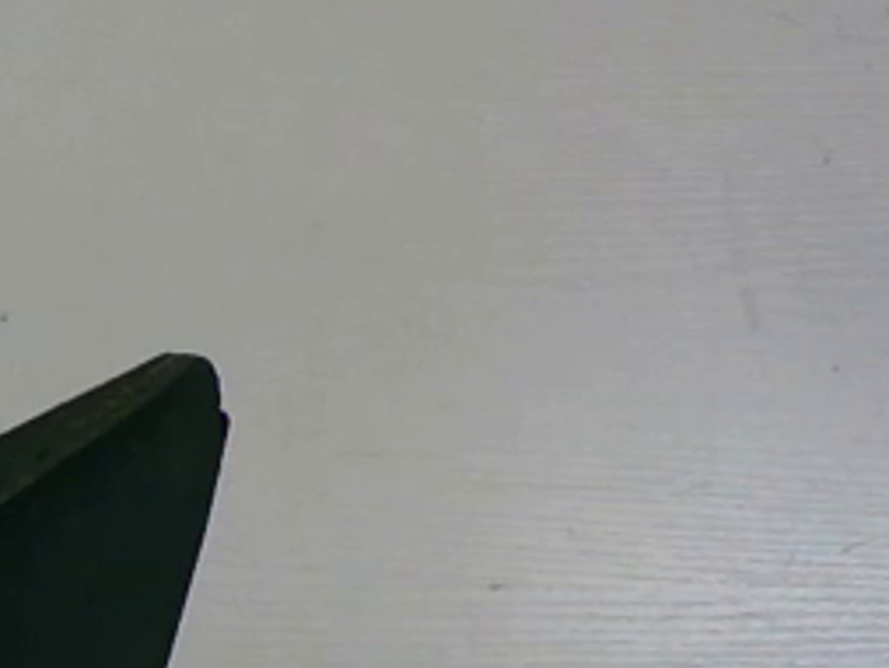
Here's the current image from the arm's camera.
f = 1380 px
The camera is 37.3 centimeters above the tabletop.
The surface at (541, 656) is 0.0 centimeters above the tabletop.
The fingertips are 23.6 centimeters off the tabletop.
